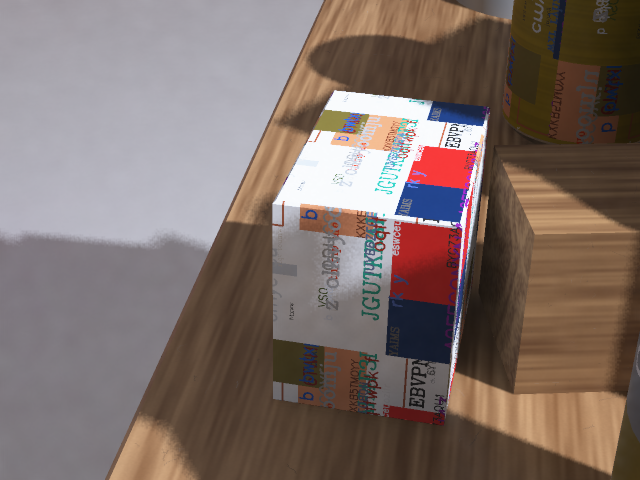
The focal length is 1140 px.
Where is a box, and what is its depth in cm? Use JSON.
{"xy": [377, 255], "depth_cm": 30.5}
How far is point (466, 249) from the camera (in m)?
0.327
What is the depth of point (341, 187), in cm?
31.1
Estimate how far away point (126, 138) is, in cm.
235.3
